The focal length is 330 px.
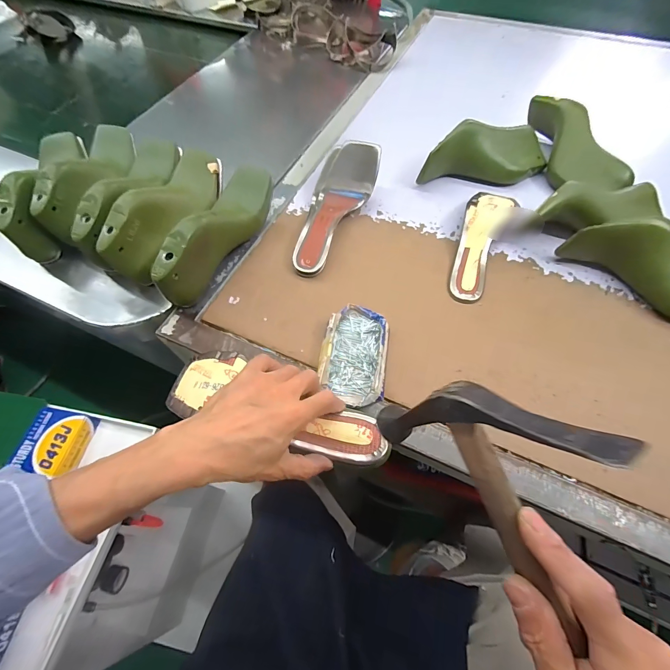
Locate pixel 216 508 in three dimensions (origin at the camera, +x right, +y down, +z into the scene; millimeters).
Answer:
(-317, 465, 897)

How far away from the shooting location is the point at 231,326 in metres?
0.46

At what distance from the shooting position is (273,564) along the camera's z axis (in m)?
0.48

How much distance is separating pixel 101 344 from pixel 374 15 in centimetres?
144.6

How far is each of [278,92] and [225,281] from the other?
44.70 inches

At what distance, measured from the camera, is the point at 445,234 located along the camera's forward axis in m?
0.53

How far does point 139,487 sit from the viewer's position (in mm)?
231

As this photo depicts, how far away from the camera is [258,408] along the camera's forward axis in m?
0.28

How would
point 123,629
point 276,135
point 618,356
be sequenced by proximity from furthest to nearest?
point 276,135 → point 123,629 → point 618,356

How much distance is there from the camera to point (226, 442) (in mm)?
254

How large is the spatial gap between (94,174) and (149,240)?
18.7 centimetres

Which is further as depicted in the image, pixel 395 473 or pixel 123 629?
pixel 395 473

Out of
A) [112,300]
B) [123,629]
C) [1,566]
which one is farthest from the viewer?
[123,629]

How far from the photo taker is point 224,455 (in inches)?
9.91

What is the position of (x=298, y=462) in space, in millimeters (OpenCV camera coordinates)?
(-32, 112, 294)

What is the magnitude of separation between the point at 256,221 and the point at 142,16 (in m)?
1.29

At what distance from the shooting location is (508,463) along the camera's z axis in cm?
36.1

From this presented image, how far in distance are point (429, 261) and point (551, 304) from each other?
0.582 ft

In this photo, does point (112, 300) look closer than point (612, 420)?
No

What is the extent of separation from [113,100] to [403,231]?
1328mm

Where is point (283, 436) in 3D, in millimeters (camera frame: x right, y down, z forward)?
(-42, 83, 272)

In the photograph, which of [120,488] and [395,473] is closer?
[120,488]

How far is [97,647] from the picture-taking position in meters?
0.57
